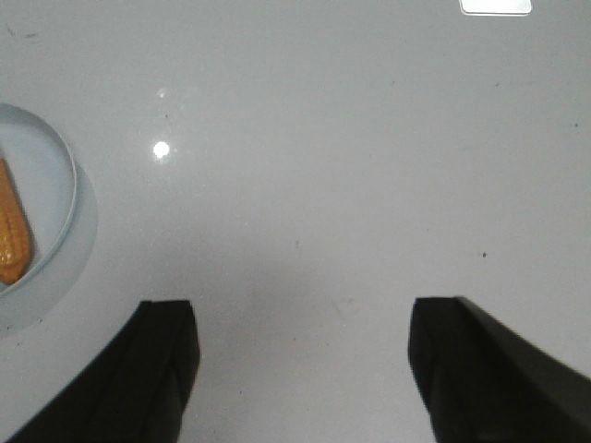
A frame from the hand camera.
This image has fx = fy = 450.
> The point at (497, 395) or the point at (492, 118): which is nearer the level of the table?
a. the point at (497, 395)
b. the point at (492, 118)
b.
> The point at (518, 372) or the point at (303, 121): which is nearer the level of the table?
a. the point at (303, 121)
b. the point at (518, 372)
a.
